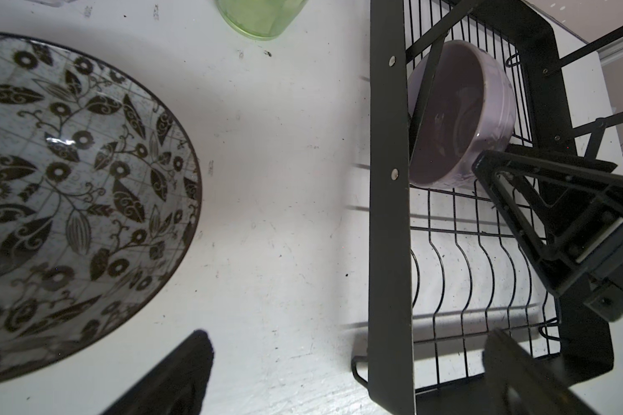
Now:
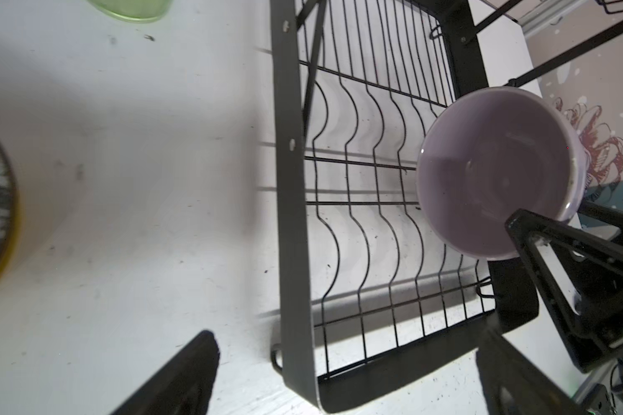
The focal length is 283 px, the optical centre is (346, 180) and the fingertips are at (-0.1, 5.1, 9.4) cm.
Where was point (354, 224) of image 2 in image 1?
[431, 250]
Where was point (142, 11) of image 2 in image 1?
[264, 30]
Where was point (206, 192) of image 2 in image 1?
[303, 197]
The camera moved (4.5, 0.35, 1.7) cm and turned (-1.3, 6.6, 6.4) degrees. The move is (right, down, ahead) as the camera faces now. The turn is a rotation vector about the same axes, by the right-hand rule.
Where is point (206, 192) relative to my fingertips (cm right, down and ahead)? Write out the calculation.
In image 1: (303, 197)
Lens distortion: small
Corrected for the turn = (303, 197) rotated by (1.3, -6.6, -6.4) degrees = (271, 198)
Parallax in x = 271 - 206 = 65 px
Pixels from centre = 271 - 346 = -75 px
Depth = (focal length · move right - pixels from centre · move ahead) / parallax = (283 · 4.5 - (-75) · 1.7) / 65 = (1273.5 - (-127.5)) / 65 = 1401 / 65 = 21.6 cm
Right of the camera = (x - centre x) · depth / focal length = (206 - 346) · 21.6 / 283 = -10.7 cm
Down from the camera = (y - centre y) · depth / focal length = (192 - 180) · 21.6 / 283 = 0.9 cm
Offset = (right, down, depth) - fingertips = (-10.7, 0.9, 21.6) - (-0.1, 5.1, 9.4) = (-10.6, -4.2, 12.2) cm
If I closed now, would that point be between the fingertips? no
